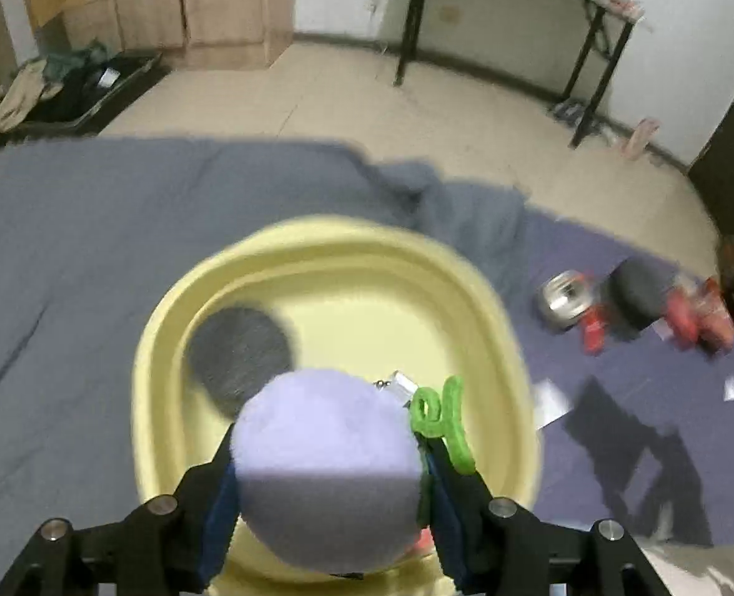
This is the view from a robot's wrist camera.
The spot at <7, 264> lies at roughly 27 centimeters from the camera.
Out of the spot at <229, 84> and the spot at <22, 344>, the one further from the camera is the spot at <229, 84>.
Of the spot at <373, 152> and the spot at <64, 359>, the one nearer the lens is the spot at <64, 359>.
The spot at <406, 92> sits 152 centimeters from the camera.
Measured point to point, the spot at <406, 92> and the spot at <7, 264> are 162 centimeters apart.
